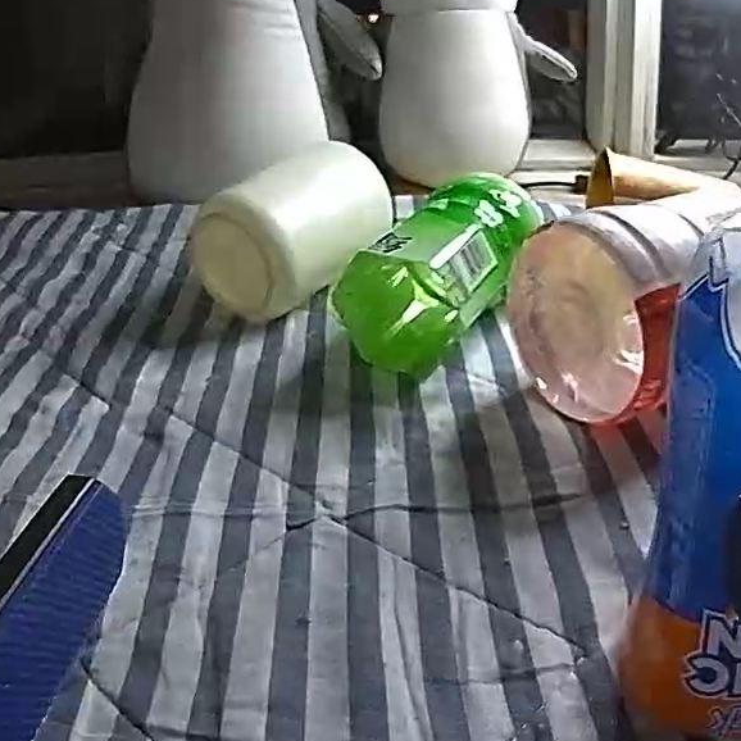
If a robot asked for the item further left, in the camera's view, chose wrongly, which did it take, the white cup or the green bottle near (439, 272)? Format: JSON Answer: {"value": "the green bottle"}
If the white cup were turned to face toward the green bottle near (439, 272), which way would it face in the image, left or right? Format: JSON Answer: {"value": "right"}
